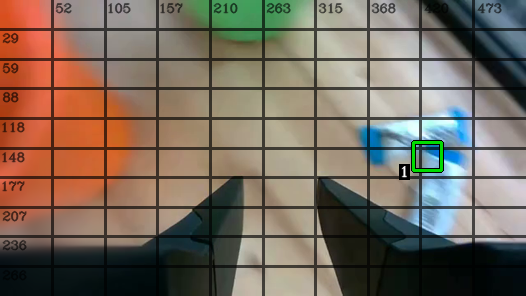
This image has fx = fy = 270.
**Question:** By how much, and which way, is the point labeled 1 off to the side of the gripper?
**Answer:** right 13.5cm

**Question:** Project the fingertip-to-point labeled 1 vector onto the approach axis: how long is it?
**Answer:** 12.1cm

